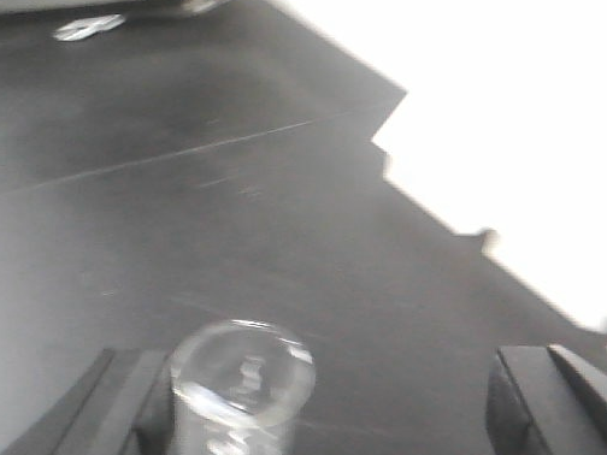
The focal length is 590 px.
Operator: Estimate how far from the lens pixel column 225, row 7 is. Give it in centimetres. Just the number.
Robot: 109.8
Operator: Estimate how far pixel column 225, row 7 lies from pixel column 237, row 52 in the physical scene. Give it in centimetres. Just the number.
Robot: 19.9
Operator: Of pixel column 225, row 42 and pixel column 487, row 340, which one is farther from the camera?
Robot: pixel column 225, row 42
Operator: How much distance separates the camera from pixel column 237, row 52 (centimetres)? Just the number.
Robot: 94.7
